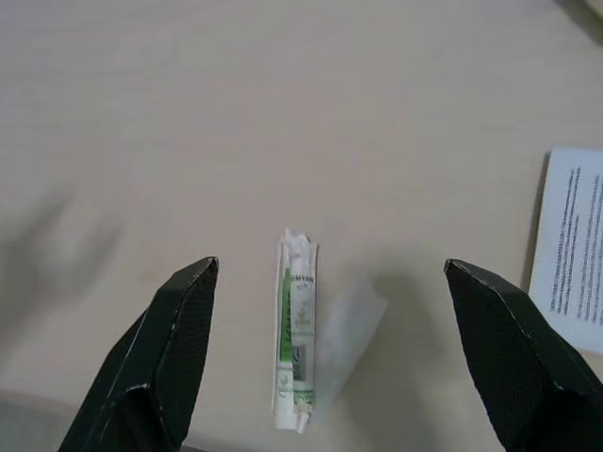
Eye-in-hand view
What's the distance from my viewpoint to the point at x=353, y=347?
Somewhere near 26.9 cm.

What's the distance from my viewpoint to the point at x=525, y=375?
Somewhere near 7.3 cm.

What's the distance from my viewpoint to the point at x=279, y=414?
Somewhere near 27.9 cm.

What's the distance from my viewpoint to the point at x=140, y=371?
Somewhere near 6.6 cm.

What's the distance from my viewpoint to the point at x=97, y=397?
Somewhere near 6.3 cm.

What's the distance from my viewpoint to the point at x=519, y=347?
Somewhere near 7.5 cm.

